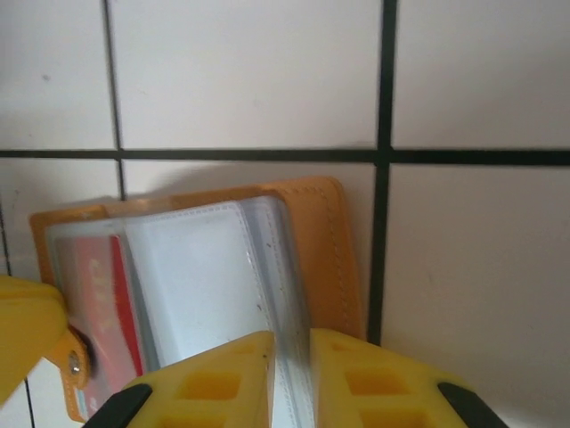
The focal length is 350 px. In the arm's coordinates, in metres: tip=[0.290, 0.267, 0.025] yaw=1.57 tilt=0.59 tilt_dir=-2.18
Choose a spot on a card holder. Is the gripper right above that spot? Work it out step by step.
Card holder: at (325, 242)
Going straight down, the gripper lands at: (295, 345)
Offset right in the picture ≈ 0.008 m
Offset up in the picture ≈ 0.028 m
Picture right, in the arm's axes = (cos(yaw), sin(yaw)) = (cos(1.57), sin(1.57)) = (0.001, 1.000)
Picture up, in the arm's axes = (-sin(yaw), cos(yaw)) = (-1.000, 0.001)
Move = offset right × picture right + offset up × picture up = 0.008 × (0.001, 1.000) + 0.028 × (-1.000, 0.001) = (-0.028, 0.008) m
New position = tip + move = (0.290, 0.267) + (-0.028, 0.008) = (0.262, 0.275) m
Length of the move = √((-0.028)² + 0.008²) = 0.029 m
Lined up (within 0.02 m)? 0.029 ≥ 0.02, so no
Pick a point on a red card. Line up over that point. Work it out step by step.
Red card: at (111, 295)
Going straight down, the gripper lands at: (295, 345)
Offset right in the picture ≈ -0.074 m
Offset up in the picture ≈ 0.003 m
Picture right, in the arm's axes = (cos(yaw), sin(yaw)) = (cos(1.57), sin(1.57)) = (0.001, 1.000)
Picture up, in the arm's axes = (-sin(yaw), cos(yaw)) = (-1.000, 0.001)
Move = offset right × picture right + offset up × picture up = -0.074 × (0.001, 1.000) + 0.003 × (-1.000, 0.001) = (-0.003, -0.074) m
New position = tip + move = (0.290, 0.267) + (-0.003, -0.074) = (0.287, 0.193) m
Length of the move = √((-0.003)² + (-0.074)²) = 0.074 m
Already lined up (within 0.02 m)? 0.074 ≥ 0.02, so no
